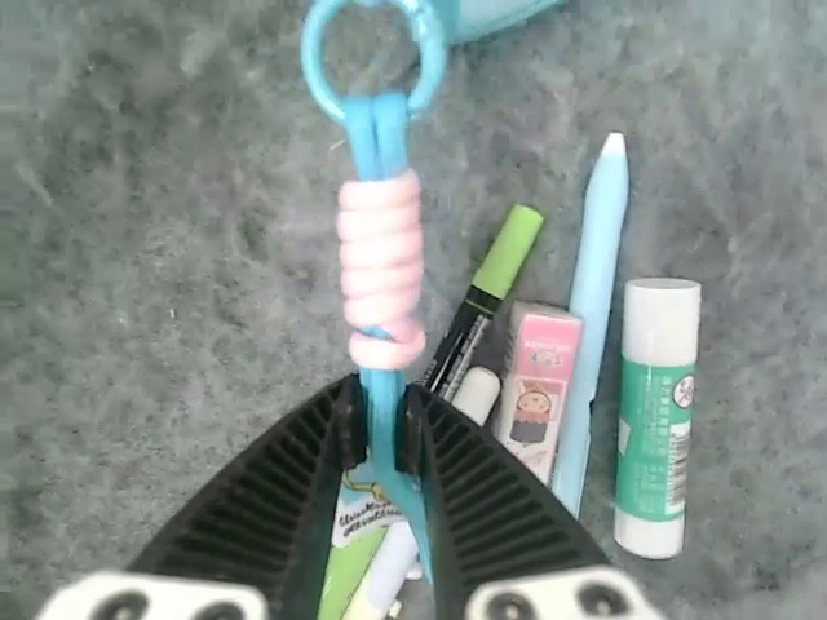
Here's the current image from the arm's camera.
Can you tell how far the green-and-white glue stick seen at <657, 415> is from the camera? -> Roughly 16.5 cm
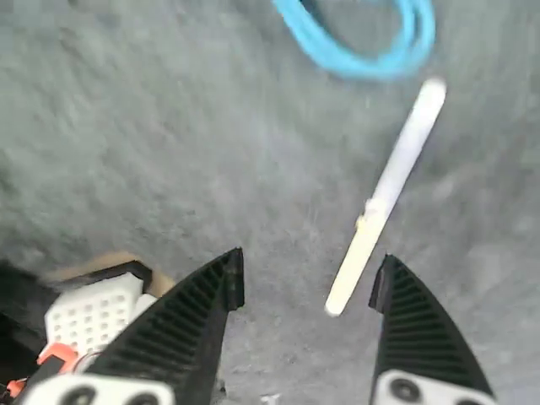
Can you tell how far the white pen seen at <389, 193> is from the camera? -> Roughly 20.4 cm
